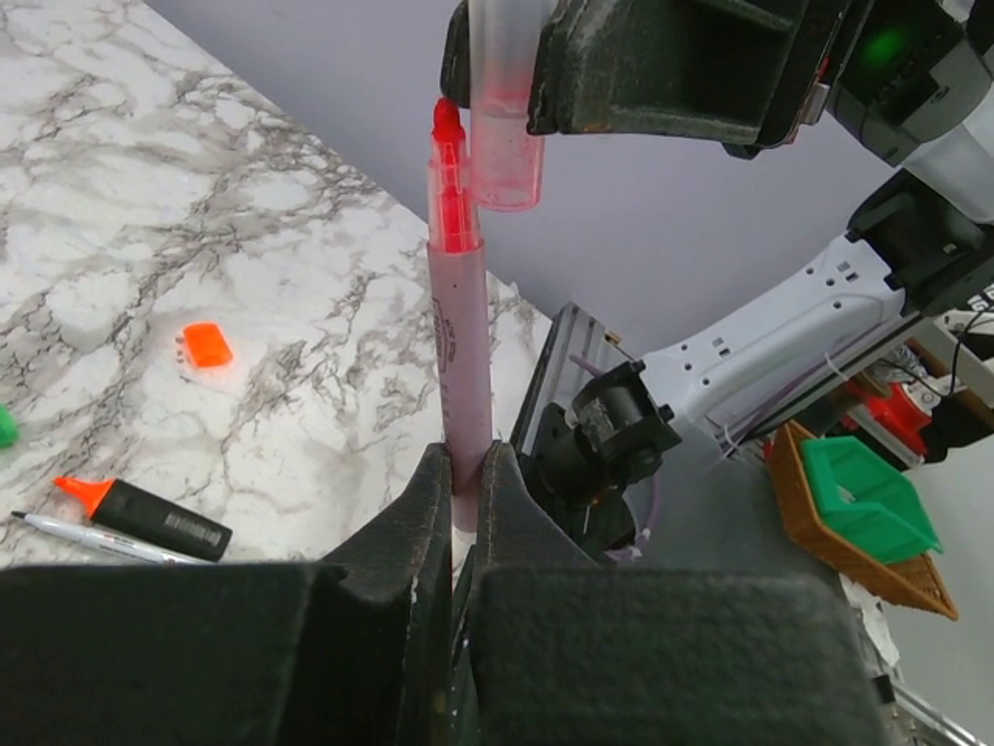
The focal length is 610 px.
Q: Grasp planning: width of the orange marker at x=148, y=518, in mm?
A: Something like 26 millimeters.
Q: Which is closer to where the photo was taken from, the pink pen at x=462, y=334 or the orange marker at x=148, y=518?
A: The pink pen is closest.
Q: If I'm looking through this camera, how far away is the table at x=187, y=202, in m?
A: 0.539 meters from the camera.
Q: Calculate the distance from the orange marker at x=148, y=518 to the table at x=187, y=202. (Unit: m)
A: Around 0.314 meters, point to point.
